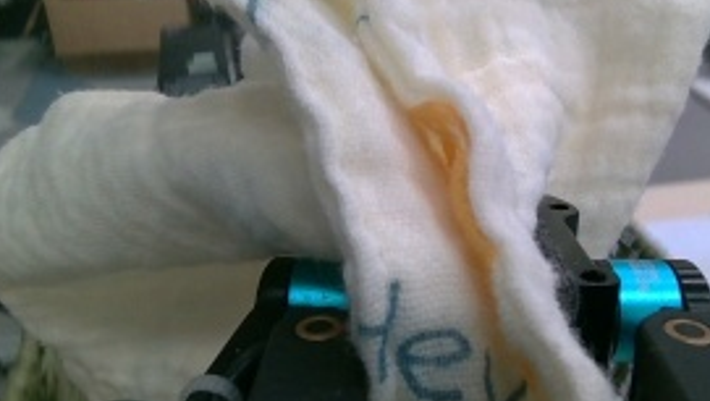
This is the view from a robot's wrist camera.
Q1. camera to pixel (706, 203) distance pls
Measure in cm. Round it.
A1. approximately 48 cm

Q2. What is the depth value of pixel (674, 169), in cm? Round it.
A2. approximately 172 cm

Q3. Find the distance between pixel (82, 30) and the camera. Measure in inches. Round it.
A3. approximately 88 in

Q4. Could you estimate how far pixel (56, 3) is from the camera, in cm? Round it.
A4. approximately 219 cm

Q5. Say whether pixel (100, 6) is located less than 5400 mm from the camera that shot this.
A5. yes

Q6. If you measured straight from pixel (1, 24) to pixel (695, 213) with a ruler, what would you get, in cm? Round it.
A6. approximately 290 cm

